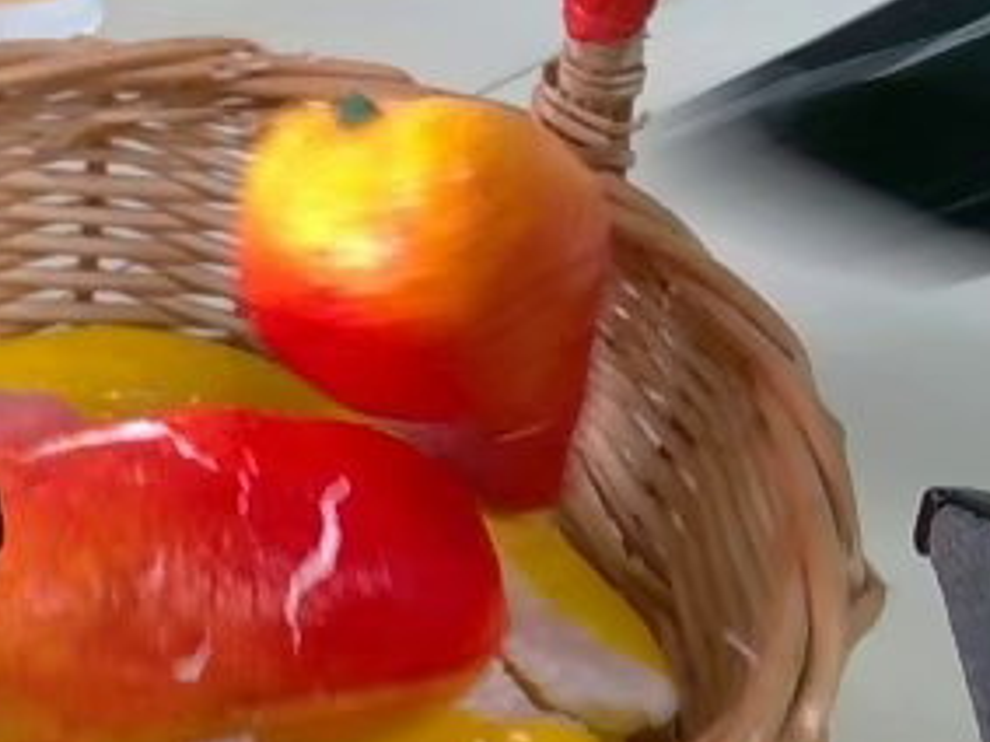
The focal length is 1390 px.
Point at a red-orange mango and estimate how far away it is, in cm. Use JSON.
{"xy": [418, 285], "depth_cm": 18.1}
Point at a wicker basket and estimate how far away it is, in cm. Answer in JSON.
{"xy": [687, 607], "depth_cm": 22.0}
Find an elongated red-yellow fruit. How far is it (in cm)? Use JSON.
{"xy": [162, 593], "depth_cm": 16.8}
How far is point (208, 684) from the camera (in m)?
0.169
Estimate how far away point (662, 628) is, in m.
0.227
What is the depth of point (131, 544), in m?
0.170
